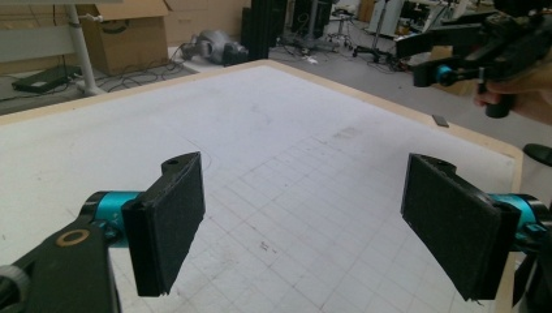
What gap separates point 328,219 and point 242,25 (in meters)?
3.16

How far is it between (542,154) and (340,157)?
215.9cm

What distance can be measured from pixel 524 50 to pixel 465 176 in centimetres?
17.2

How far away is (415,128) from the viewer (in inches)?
18.13

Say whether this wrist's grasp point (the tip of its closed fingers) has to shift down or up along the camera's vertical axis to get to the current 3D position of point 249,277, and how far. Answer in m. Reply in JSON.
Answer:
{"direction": "down", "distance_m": 0.083}

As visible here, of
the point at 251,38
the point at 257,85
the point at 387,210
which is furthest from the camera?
the point at 251,38

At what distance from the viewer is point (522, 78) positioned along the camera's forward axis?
10.36 inches

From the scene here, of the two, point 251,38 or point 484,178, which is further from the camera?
point 251,38

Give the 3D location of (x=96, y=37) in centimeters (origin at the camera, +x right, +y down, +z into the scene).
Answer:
(-128.2, -85.4, 200.5)

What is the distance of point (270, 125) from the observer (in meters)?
0.41

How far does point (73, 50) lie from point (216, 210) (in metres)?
1.88

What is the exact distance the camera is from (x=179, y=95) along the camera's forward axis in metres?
0.46

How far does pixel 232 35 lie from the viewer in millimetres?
3296

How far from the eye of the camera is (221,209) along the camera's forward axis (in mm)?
267

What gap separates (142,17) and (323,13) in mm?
2302

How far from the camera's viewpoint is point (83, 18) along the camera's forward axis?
1.85 metres

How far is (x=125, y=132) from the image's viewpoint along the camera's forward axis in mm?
356

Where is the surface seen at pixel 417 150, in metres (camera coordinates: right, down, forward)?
(0.201, -0.009, 0.402)

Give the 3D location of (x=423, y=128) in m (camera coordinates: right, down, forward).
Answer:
(0.243, -0.047, 0.464)

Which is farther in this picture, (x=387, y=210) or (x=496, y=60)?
(x=387, y=210)

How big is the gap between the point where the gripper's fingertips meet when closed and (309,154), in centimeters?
25.0

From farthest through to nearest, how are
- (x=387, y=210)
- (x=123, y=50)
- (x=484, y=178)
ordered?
1. (x=123, y=50)
2. (x=484, y=178)
3. (x=387, y=210)

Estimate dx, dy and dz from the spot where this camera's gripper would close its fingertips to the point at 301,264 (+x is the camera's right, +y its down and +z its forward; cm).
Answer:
(1.1, 7.9, 11.3)

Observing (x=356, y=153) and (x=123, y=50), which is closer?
(x=356, y=153)

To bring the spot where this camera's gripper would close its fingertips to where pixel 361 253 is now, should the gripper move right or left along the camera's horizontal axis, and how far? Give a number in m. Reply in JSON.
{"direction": "right", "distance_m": 0.063}

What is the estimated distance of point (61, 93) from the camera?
183.1cm

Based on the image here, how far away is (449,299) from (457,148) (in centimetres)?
27.7
